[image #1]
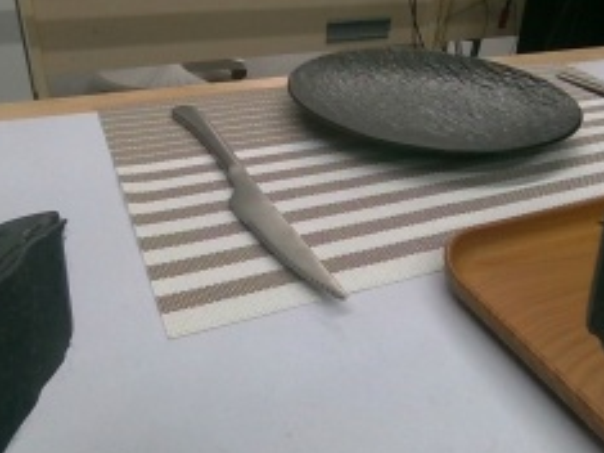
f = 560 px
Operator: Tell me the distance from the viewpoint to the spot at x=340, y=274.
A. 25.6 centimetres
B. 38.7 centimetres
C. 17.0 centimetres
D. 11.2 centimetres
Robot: A
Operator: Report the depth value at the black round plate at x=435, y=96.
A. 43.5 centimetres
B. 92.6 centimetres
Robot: A
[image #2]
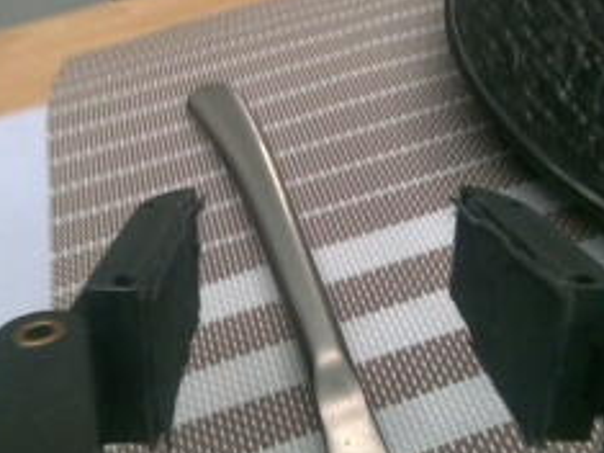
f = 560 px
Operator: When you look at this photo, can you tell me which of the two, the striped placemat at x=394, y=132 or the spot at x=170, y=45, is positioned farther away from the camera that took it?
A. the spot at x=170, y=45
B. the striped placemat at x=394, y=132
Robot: A
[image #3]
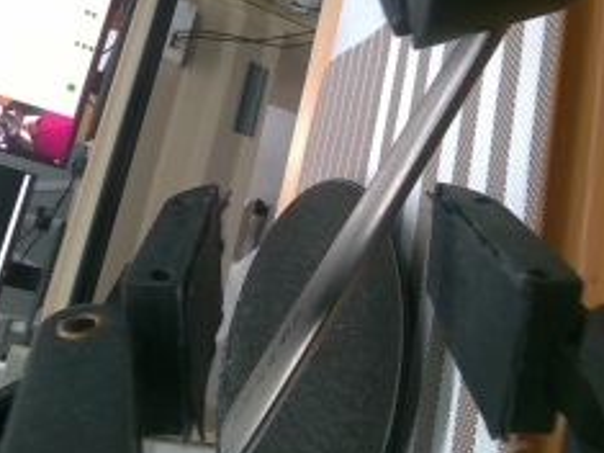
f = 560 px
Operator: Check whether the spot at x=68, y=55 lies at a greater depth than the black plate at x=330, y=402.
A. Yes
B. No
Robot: A
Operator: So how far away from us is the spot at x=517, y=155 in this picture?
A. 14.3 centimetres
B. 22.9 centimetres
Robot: B
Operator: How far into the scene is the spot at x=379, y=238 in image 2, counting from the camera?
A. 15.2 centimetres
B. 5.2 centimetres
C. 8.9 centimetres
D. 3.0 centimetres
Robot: A
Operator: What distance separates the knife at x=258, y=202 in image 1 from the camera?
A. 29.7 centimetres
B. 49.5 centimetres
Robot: A
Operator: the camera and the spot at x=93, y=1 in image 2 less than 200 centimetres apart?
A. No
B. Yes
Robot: B
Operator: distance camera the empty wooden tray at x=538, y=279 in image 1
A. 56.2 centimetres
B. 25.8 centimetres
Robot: B
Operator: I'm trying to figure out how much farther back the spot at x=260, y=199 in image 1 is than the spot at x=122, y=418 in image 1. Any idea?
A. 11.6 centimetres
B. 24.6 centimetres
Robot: A
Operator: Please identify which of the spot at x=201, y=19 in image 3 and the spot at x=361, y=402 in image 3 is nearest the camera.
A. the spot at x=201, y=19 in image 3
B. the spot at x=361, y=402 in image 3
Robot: B
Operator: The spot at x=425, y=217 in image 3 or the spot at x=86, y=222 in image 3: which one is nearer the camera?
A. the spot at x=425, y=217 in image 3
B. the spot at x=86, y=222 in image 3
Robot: A
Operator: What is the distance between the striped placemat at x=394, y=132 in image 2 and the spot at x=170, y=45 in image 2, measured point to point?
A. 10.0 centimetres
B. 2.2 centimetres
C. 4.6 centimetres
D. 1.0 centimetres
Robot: A
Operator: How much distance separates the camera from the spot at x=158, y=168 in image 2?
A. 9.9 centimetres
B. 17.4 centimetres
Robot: B
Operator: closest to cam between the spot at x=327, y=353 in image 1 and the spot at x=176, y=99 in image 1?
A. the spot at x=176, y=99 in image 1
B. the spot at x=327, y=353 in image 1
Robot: B
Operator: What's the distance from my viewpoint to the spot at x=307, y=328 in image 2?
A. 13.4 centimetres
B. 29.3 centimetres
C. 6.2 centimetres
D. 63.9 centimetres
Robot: A
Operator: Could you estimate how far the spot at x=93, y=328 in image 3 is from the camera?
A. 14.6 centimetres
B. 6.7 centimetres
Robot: B
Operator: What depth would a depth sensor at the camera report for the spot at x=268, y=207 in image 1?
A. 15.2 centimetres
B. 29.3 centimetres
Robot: B
